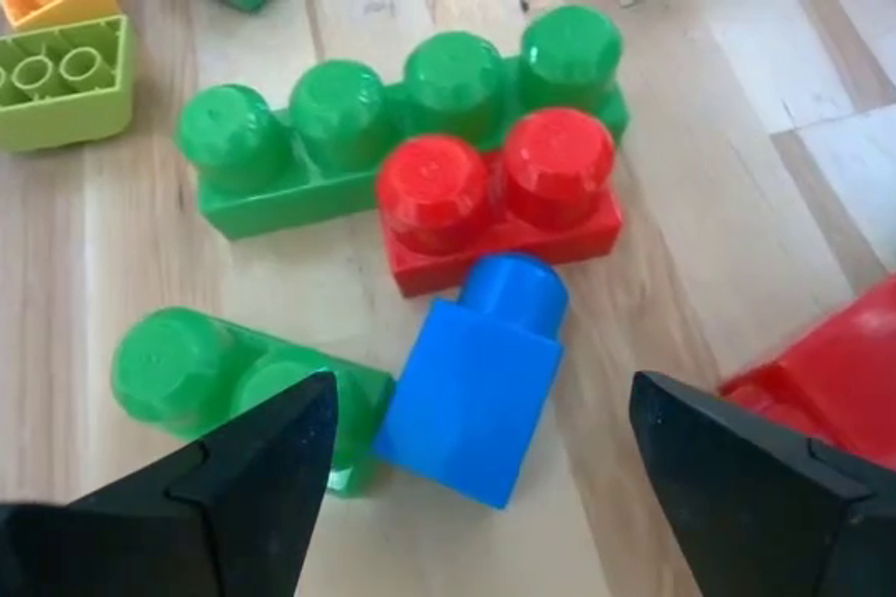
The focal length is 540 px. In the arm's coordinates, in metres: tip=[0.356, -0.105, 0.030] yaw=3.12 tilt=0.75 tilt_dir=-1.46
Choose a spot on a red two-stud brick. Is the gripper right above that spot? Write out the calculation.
Red two-stud brick: at (498, 191)
Where the gripper would land: (494, 405)
Gap right in the image: about 0.003 m
Gap up in the image: about 0.057 m
Image right, in the arm's axes = (cos(yaw), sin(yaw)) = (cos(3.12), sin(3.12)) = (-1.000, 0.022)
Image up, in the arm's axes = (-sin(yaw), cos(yaw)) = (-0.022, -1.000)
Move = gap right * image right + gap up * image up = 0.003 * (-1.000, 0.022) + 0.057 * (-0.022, -1.000) = (-0.004, -0.057) m
New position = tip + move = (0.356, -0.105) + (-0.004, -0.057) = (0.352, -0.162) m
Distance to move = sqrt((-0.004)^2 + (-0.057)^2) = 0.057 m
Lined up (within 0.02 m)? 0.057 >= 0.02, so no
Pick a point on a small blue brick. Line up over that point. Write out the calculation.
Small blue brick: at (473, 390)
Where the gripper would land: (494, 405)
Gap right in the image: about -0.005 m
Gap up in the image: about 0.003 m
Image right, in the arm's axes = (cos(yaw), sin(yaw)) = (cos(3.12), sin(3.12)) = (-1.000, 0.022)
Image up, in the arm's axes = (-sin(yaw), cos(yaw)) = (-0.022, -1.000)
Move = gap right * image right + gap up * image up = -0.005 * (-1.000, 0.022) + 0.003 * (-0.022, -1.000) = (0.005, -0.003) m
New position = tip + move = (0.356, -0.105) + (0.005, -0.003) = (0.361, -0.108) m
Distance to move = sqrt(0.005^2 + (-0.003)^2) = 0.006 m
Already lined up (within 0.02 m)? 0.006 < 0.02, so yes
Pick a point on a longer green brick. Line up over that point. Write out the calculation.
Longer green brick: at (390, 125)
Where the gripper would land: (494, 405)
Gap right in the image: about -0.026 m
Gap up in the image: about 0.076 m
Image right, in the arm's axes = (cos(yaw), sin(yaw)) = (cos(3.12), sin(3.12)) = (-1.000, 0.022)
Image up, in the arm's axes = (-sin(yaw), cos(yaw)) = (-0.022, -1.000)
Move = gap right * image right + gap up * image up = -0.026 * (-1.000, 0.022) + 0.076 * (-0.022, -1.000) = (0.024, -0.077) m
New position = tip + move = (0.356, -0.105) + (0.024, -0.077) = (0.380, -0.182) m
Distance to move = sqrt(0.024^2 + (-0.077)^2) = 0.081 m
Already lined up (within 0.02 m)? 0.081 >= 0.02, so no
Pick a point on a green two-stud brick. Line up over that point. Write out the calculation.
Green two-stud brick: at (216, 373)
Where the gripper would land: (494, 405)
Gap right in the image: about -0.062 m
Gap up in the image: about 0.007 m
Image right, in the arm's axes = (cos(yaw), sin(yaw)) = (cos(3.12), sin(3.12)) = (-1.000, 0.022)
Image up, in the arm's axes = (-sin(yaw), cos(yaw)) = (-0.022, -1.000)
Move = gap right * image right + gap up * image up = -0.062 * (-1.000, 0.022) + 0.007 * (-0.022, -1.000) = (0.062, -0.008) m
New position = tip + move = (0.356, -0.105) + (0.062, -0.008) = (0.418, -0.113) m
Distance to move = sqrt(0.062^2 + (-0.008)^2) = 0.063 m
Already lined up (within 0.02 m)? 0.063 >= 0.02, so no
